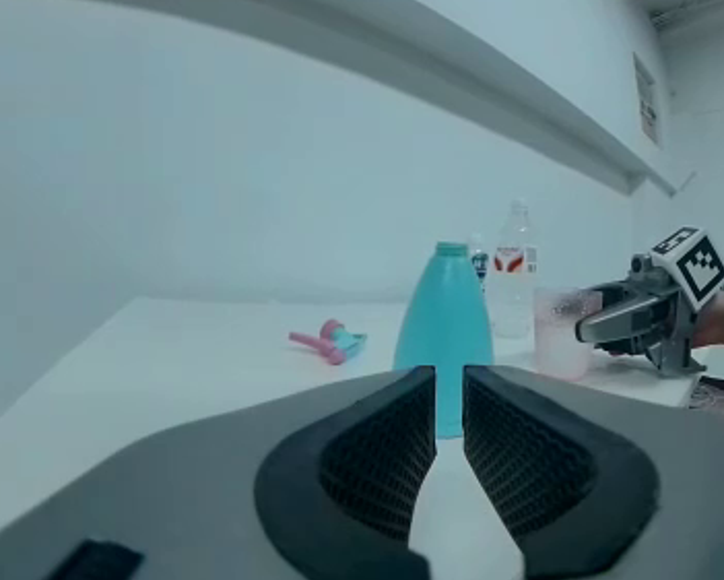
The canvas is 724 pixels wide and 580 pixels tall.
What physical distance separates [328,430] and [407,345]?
0.16 metres

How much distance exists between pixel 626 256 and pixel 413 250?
1.42 metres

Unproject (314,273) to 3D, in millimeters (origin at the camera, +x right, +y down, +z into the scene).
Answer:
(-105, -35, 709)

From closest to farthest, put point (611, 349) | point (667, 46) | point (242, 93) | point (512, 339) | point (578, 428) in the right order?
point (578, 428) < point (611, 349) < point (512, 339) < point (242, 93) < point (667, 46)

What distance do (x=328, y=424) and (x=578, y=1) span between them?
167.6 centimetres

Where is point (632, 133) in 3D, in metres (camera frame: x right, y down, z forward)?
(1.296, -0.726, 1.000)

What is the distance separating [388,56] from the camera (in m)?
0.67

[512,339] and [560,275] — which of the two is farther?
[560,275]

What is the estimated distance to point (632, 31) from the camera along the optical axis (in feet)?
3.17

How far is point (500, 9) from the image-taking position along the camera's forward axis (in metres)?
0.60

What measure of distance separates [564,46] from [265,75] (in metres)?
1.04

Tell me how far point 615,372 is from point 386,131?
704mm

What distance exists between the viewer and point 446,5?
0.55 meters

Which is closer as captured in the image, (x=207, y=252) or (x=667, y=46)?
(x=207, y=252)

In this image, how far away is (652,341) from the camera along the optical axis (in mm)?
250

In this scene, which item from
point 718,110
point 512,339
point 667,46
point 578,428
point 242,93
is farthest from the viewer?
point 667,46

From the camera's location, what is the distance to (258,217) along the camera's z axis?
64.4 cm

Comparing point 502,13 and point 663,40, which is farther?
point 663,40

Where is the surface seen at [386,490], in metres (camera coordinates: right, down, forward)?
(0.005, 0.063, 0.094)

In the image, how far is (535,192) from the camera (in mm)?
956

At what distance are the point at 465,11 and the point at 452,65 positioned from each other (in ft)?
0.58

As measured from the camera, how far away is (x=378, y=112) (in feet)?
2.29

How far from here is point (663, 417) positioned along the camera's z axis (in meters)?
0.05
